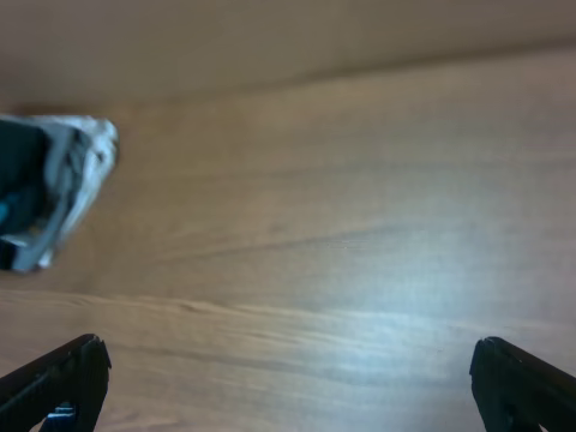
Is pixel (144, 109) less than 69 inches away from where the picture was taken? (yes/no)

Yes

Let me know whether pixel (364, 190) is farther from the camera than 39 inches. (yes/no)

No

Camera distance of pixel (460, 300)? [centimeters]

48.0 centimeters

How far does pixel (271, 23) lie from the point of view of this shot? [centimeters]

54.4 centimeters

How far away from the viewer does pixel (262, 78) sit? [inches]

26.2 inches

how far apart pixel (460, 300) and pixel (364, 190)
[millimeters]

195 millimeters

